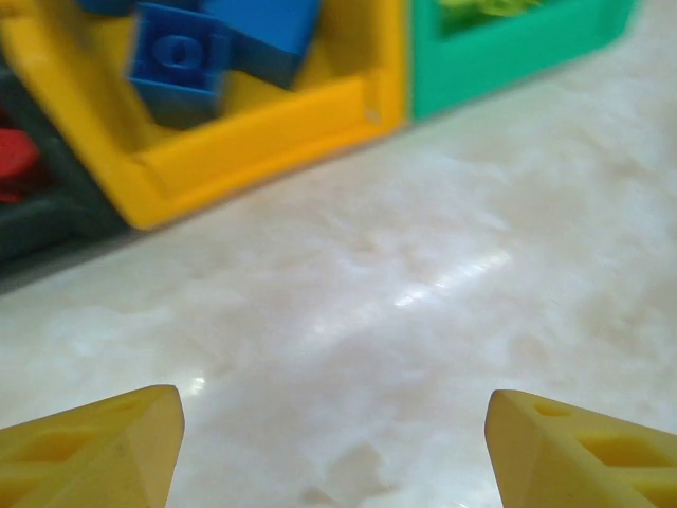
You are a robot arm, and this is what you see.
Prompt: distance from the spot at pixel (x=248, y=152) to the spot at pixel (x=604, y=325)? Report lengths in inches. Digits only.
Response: 7.7

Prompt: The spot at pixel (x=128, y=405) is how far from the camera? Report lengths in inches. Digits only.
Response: 3.2

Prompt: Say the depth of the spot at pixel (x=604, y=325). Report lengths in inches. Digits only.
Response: 8.4

